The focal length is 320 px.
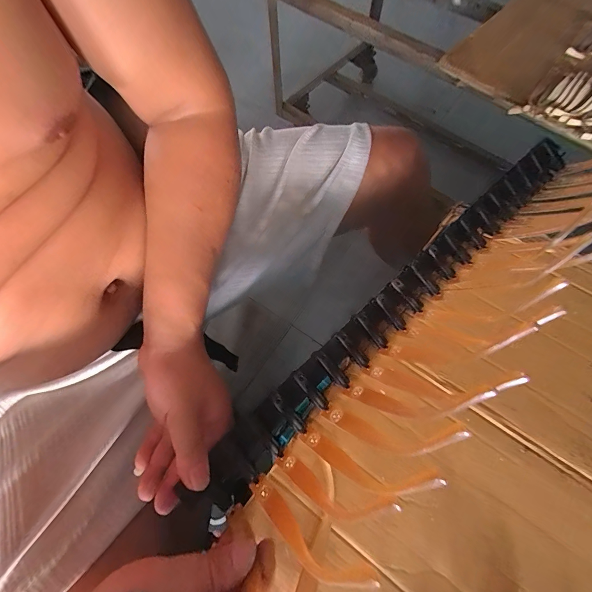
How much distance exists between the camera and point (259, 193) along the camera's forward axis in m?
0.412

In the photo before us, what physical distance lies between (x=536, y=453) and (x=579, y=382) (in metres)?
0.087

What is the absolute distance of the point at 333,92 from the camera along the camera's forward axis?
38.98 inches

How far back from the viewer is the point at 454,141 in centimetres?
89.2

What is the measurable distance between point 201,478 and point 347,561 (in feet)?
0.435

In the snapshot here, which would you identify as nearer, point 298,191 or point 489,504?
point 489,504

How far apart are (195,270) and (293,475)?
19.8 centimetres

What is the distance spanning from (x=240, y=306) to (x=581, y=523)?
68.6 centimetres

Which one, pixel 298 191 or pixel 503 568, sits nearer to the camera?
pixel 503 568

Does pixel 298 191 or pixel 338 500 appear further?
pixel 298 191

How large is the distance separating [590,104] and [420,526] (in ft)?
2.321

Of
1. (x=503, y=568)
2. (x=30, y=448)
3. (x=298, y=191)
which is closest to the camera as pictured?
(x=503, y=568)

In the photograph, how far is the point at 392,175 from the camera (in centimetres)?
45.0

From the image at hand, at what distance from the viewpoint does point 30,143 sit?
0.182 metres

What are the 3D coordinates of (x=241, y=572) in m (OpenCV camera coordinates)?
(-0.035, 0.179, 0.209)

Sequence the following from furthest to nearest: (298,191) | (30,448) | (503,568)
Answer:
(298,191) → (30,448) → (503,568)

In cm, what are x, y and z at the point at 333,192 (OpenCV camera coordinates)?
(4.9, -13.7, 42.5)

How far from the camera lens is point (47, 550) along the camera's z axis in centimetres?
26.5

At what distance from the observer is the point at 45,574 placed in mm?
256

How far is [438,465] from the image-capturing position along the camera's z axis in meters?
0.281

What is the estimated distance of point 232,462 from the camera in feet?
0.884

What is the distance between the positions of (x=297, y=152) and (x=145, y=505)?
42.6 centimetres

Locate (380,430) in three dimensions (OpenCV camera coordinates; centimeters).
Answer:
(6.4, 10.1, 24.4)
